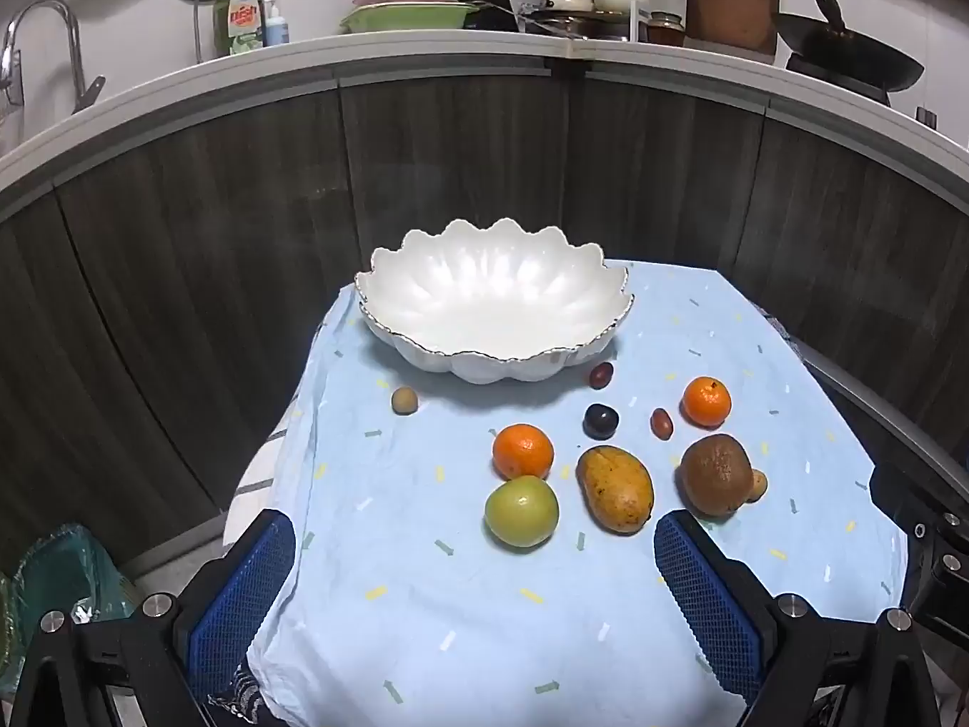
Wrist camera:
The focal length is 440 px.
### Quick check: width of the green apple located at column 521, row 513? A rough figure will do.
about 0.05 m

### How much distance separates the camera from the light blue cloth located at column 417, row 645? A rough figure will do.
about 0.23 m

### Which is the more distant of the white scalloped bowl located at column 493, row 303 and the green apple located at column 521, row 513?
the white scalloped bowl

